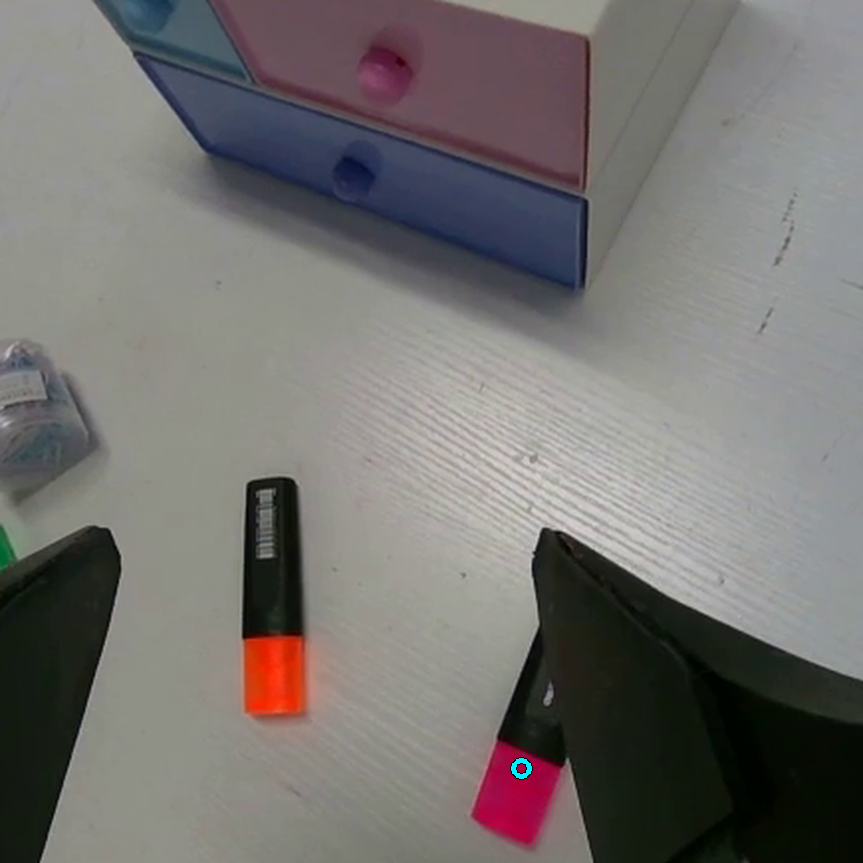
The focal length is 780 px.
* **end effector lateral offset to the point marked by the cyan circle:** right 2.7 inches
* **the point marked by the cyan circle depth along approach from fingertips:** 0.6 inches
